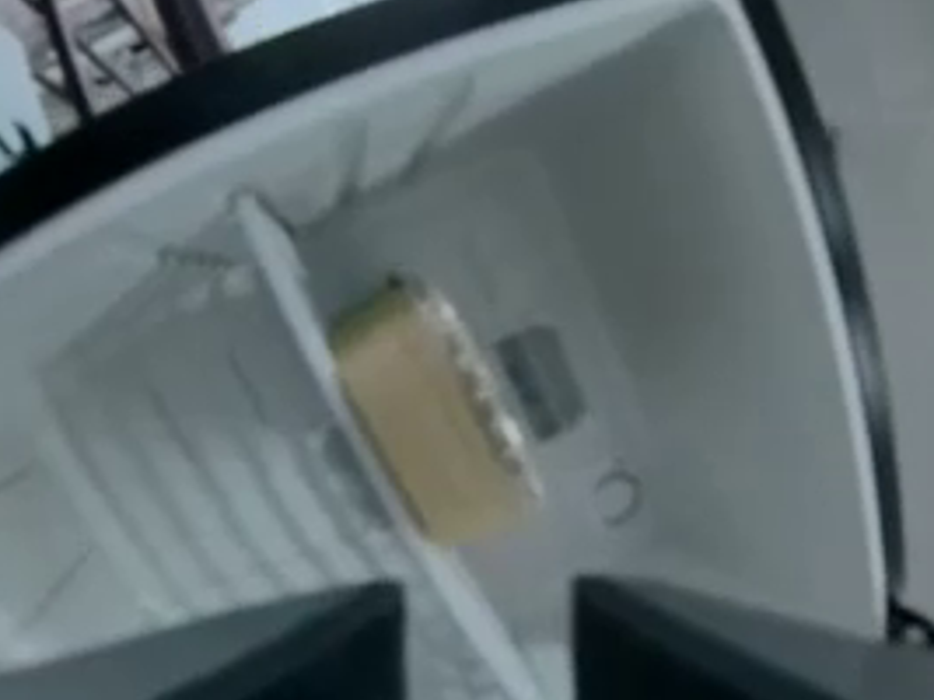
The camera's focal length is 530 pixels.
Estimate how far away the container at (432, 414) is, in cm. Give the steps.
Physical size ≈ 5.3 cm
Opposite edges: (372, 446), (498, 377)
Size in pixels = √((498 - 372)² + (446 - 377)²) = 144 px
Distance from the camera = focal length · physical size / size in pixels = 530 · 5.3 / 144 = 19.5 cm
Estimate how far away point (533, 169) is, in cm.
36.7
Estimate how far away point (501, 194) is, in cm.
36.7
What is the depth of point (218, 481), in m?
0.333
